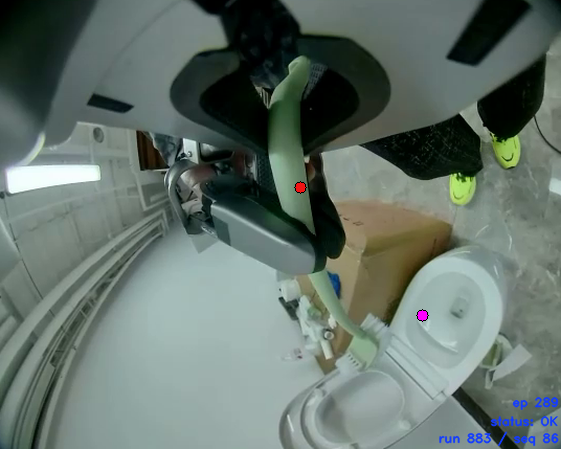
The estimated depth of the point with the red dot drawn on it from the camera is 4.0 inches.
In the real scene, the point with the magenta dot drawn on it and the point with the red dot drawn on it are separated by 33.6 inches, point to point.
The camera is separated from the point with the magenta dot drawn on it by 19.6 inches.
